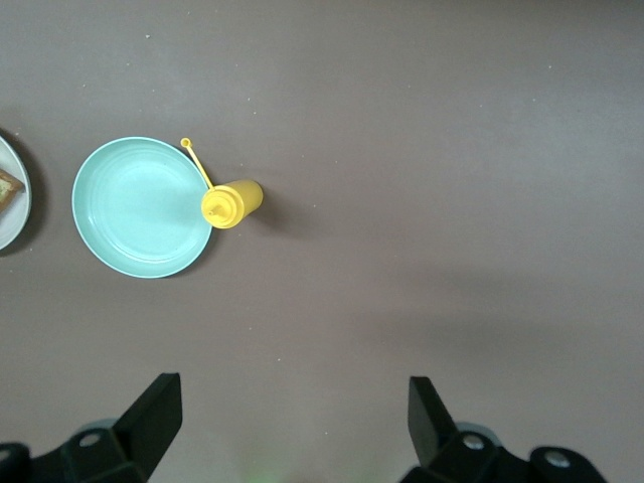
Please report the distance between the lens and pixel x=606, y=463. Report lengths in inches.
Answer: 25.4 in
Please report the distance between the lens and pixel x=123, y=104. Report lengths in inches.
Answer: 21.1 in
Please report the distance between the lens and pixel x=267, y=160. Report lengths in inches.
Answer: 21.7 in
